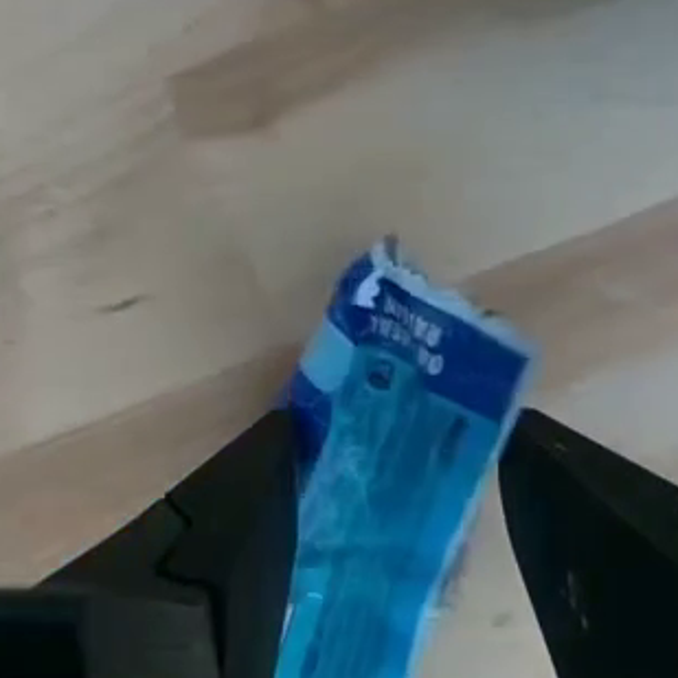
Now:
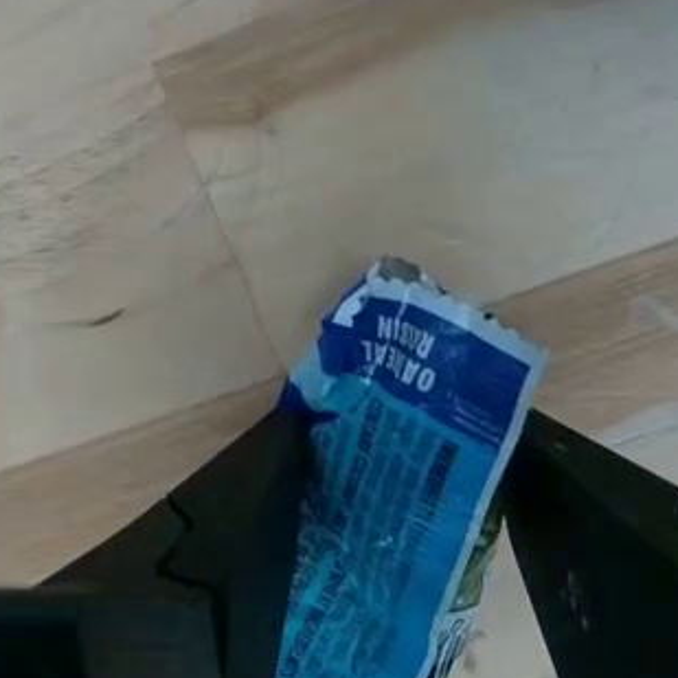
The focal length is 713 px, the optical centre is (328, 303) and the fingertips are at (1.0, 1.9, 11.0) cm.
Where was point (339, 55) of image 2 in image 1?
[327, 70]
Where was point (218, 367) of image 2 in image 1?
[226, 342]
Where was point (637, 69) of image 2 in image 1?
[585, 77]
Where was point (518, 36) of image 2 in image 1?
[483, 49]
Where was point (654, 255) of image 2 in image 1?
[603, 236]
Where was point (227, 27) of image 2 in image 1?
[228, 46]
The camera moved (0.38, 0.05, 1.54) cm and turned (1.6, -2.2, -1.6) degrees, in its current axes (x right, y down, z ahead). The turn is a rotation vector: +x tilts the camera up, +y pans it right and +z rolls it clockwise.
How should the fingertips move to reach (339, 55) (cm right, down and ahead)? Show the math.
Same point in image 1: (327, 70)
Lens distortion: small
With the camera's turn undone = (327, 70) rotated by (-1.6, 2.2, 1.6) degrees = (360, 92)
Parallax in y = 92 - 55 = 37 px
Pixels from centre = 92 - 303 = -211 px
Depth = (focal length × move down - pixels from centre × move ahead) / parallax = (713 × 0.05 - (-211) × 1.54) / 37 = (35.65 - (-324.94)) / 37 = 360.59 / 37 = 9.7 cm
Right of the camera = (x - centre x) × depth / focal length = (339 - 328) × 9.7 / 713 = 0.1 cm
Down from the camera = (y - centre y) × depth / focal length = (55 - 303) × 9.7 / 713 = -3.4 cm
From the fingertips = (right, down, depth) - fingertips = (0.1, -3.4, 9.7) - (1.0, 1.9, 11.0) = (-0.9, -5.3, -1.3) cm
Would the fingertips close on that exact spot? no
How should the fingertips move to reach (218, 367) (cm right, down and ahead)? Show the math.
Same point in image 1: (226, 342)
Lens distortion: small
With the camera's turn undone = (226, 342) rotated by (-1.6, 2.2, 1.6) degrees = (252, 359)
Parallax in x = 252 - 218 = 34 px
Pixels from centre = 252 - 328 = -76 px
Depth = (focal length × move right - pixels from centre × move ahead) / parallax = (713 × 0.38 - (-76) × 1.54) / 34 = (270.94 - (-117.04)) / 34 = 387.98 / 34 = 11.4 cm
Right of the camera = (x - centre x) × depth / focal length = (218 - 328) × 11.4 / 713 = -1.8 cm
Down from the camera = (y - centre y) × depth / focal length = (367 - 303) × 11.4 / 713 = 1.0 cm
From the fingertips = (right, down, depth) - fingertips = (-1.8, 1.0, 11.4) - (1.0, 1.9, 11.0) = (-2.8, -0.9, 0.4) cm
Would the fingertips close on that exact spot? maybe
